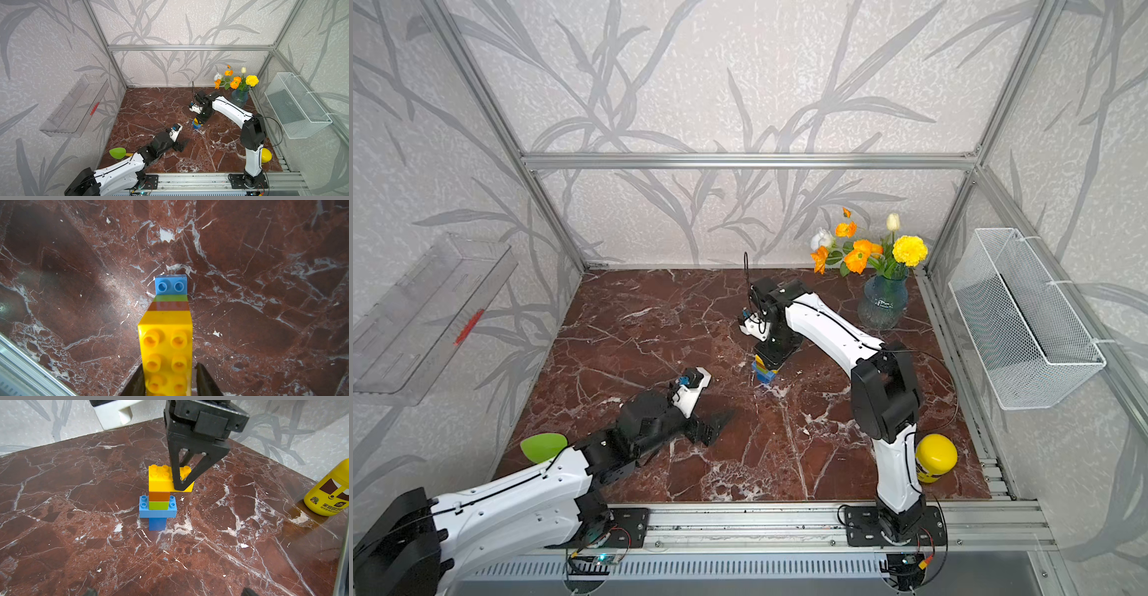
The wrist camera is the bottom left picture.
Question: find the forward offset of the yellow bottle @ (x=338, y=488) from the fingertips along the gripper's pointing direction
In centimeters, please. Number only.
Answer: 23.9

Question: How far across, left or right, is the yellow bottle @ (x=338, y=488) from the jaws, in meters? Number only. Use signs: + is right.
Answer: 0.369

